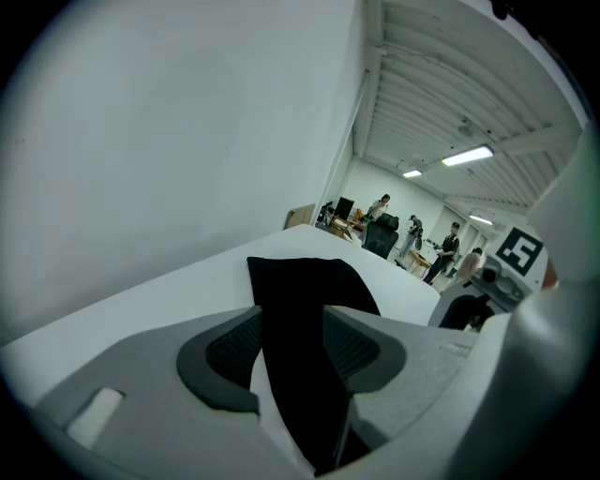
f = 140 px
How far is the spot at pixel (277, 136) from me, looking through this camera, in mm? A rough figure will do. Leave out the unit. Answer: 425
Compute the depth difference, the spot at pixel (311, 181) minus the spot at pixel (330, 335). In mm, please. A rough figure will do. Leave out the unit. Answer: 896
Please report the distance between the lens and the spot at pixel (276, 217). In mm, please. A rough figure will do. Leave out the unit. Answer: 724
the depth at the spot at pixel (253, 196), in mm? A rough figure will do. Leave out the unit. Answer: 468
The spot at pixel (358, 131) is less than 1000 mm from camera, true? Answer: no
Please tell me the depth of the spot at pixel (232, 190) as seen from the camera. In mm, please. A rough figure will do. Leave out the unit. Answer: 370
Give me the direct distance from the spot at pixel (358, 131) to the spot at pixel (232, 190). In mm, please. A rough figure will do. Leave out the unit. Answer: 3579
